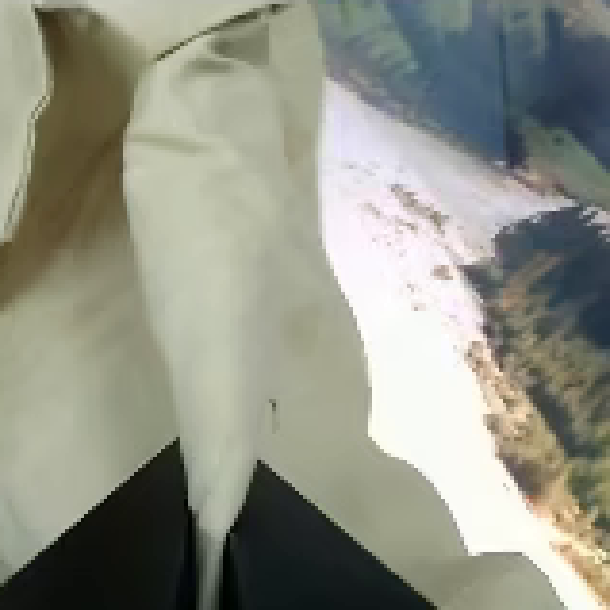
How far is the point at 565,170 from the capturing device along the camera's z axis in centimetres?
58.1

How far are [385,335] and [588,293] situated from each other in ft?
0.38

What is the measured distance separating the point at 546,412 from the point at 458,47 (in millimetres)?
297

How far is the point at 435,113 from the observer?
63.6cm

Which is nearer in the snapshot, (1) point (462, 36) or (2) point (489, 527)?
(2) point (489, 527)

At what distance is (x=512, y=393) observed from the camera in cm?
50.5

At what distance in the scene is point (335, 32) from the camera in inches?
27.90

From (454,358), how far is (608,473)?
104 millimetres

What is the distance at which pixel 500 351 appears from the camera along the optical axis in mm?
522

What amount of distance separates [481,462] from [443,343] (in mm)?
80

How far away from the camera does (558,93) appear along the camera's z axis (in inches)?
24.30

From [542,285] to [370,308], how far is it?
0.10 m

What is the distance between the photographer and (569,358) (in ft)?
1.68

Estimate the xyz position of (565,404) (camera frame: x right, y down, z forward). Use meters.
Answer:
(0.140, 0.055, 0.494)

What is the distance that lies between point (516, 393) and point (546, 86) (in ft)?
0.76

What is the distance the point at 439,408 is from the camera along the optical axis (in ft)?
1.66

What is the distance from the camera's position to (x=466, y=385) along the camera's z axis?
512 mm

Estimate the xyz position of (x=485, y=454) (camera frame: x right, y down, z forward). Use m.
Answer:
(0.097, 0.081, 0.485)

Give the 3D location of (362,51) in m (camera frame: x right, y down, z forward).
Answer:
(0.042, -0.191, 0.689)
